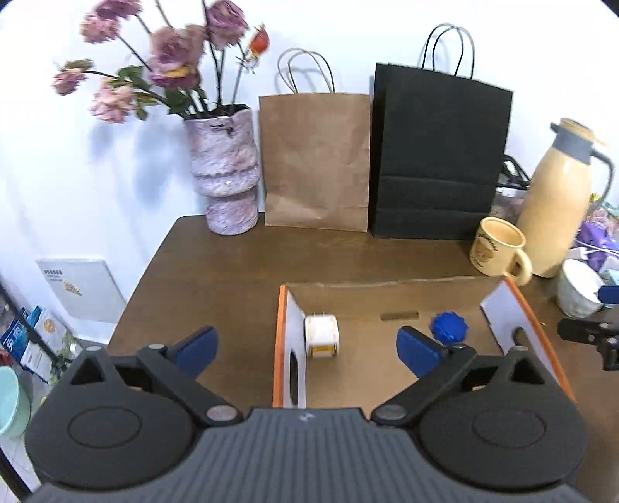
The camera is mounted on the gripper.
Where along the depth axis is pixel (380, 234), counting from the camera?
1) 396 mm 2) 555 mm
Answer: 2
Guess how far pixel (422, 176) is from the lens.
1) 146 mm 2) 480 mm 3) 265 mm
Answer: 2
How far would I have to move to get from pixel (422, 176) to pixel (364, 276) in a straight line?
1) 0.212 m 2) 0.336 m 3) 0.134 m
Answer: 1
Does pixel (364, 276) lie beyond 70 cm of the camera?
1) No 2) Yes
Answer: 1
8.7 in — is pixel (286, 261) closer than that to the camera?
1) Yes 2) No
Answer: 2
